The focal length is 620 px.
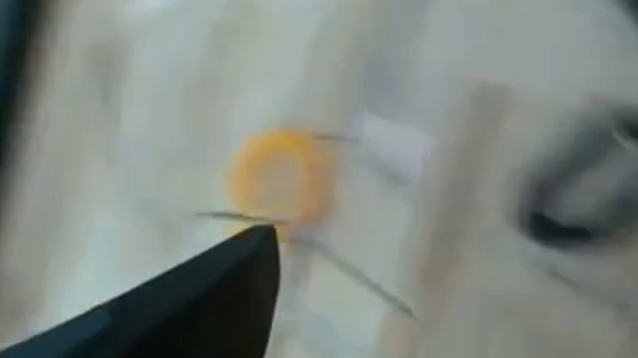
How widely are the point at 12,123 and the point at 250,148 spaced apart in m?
0.207

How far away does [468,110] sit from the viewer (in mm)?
232

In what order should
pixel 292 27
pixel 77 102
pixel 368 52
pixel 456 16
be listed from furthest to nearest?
pixel 77 102
pixel 292 27
pixel 368 52
pixel 456 16

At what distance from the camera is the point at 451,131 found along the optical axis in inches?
9.32

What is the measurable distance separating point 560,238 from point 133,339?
0.569 feet

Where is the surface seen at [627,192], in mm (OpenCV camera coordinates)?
(104, 5, 195)

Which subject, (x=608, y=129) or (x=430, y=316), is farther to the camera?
(x=430, y=316)

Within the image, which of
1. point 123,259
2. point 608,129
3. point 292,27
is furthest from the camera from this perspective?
point 123,259

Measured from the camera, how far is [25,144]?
0.419 metres

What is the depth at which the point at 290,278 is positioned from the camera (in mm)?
285

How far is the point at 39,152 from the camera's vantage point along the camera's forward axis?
0.410 metres

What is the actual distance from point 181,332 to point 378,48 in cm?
20.0

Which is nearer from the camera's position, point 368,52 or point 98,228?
point 368,52

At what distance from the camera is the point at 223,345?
8.8 centimetres

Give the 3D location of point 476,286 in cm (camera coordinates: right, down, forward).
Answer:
(5.9, 4.0, 22.9)

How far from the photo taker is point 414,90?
0.811 feet

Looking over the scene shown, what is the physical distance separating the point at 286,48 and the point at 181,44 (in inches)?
2.83

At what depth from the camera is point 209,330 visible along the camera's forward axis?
84 millimetres

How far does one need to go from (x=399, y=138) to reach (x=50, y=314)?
253 mm

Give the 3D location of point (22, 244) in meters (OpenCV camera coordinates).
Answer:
(-0.178, 0.039, 0.418)

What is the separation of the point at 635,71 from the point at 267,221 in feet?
0.561

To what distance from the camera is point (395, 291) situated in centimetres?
25.1

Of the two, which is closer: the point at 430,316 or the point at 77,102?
the point at 430,316
